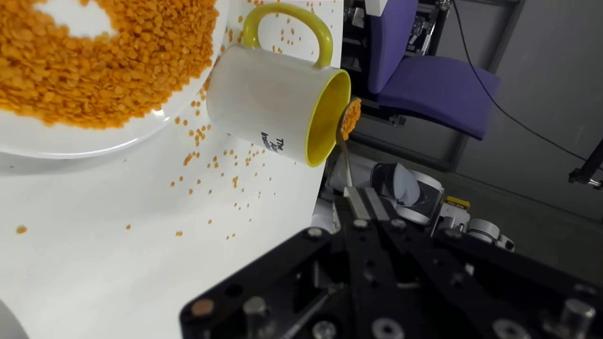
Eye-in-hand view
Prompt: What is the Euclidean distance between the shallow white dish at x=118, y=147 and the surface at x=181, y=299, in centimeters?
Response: The 3D distance between the shallow white dish at x=118, y=147 and the surface at x=181, y=299 comes to 21.2 centimeters.

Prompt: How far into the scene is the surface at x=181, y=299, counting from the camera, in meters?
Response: The distance between the lens and the surface at x=181, y=299 is 0.334 meters.

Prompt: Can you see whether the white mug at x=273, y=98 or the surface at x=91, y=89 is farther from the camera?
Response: Of the white mug at x=273, y=98 and the surface at x=91, y=89, the camera is farther from the white mug at x=273, y=98.

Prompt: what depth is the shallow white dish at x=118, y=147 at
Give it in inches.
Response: The camera sees the shallow white dish at x=118, y=147 at a depth of 7.2 inches.

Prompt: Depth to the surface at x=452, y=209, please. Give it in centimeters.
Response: In this image, the depth of the surface at x=452, y=209 is roughly 170.6 centimeters.

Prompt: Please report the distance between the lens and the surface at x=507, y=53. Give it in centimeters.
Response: Seen from the camera, the surface at x=507, y=53 lies at a depth of 234.4 centimeters.

